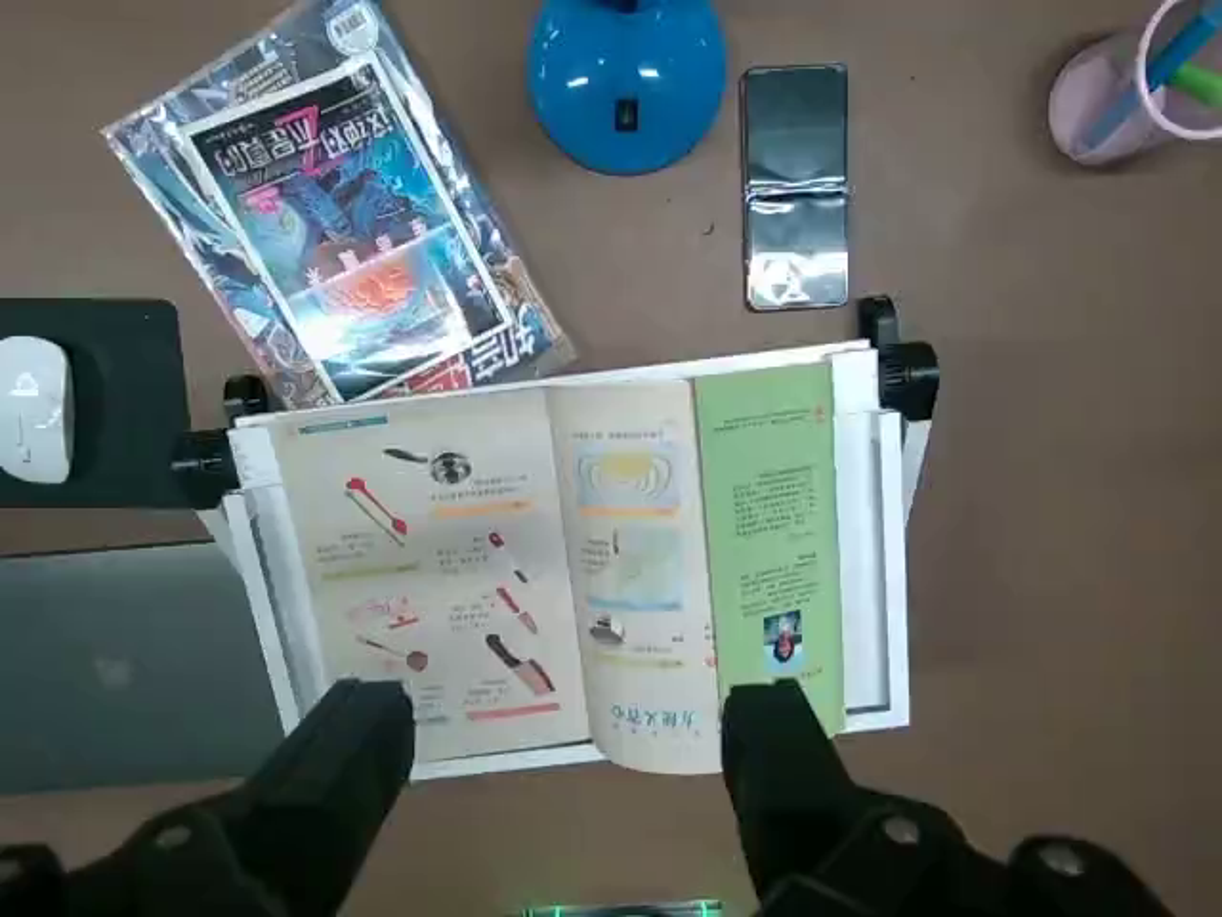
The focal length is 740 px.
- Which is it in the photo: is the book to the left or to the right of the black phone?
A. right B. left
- B. left
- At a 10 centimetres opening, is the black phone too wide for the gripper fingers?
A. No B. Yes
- A. No
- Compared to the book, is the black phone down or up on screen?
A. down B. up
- B. up
